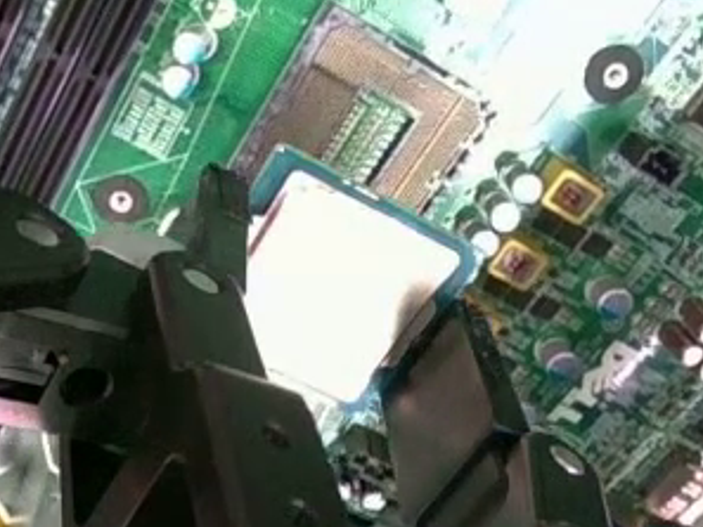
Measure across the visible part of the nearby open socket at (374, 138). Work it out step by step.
Physical size ≈ 3.9 cm
Endpoints: (280, 81), (438, 177)
Apparent size = √((438 − 280)² + (177 − 81)²) = 185 px
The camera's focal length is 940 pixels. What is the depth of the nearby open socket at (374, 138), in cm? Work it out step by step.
Distance = focal length × physical size ÷ apparent size = 940 × 3.9 ÷ 185 = 19.8 cm
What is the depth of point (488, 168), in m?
0.200
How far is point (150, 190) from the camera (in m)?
0.202
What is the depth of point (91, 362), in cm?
10.7
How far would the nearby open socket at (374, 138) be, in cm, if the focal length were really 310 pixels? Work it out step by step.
Distance = focal length × physical size ÷ apparent size = 310 × 3.9 ÷ 185 = 6.5 cm
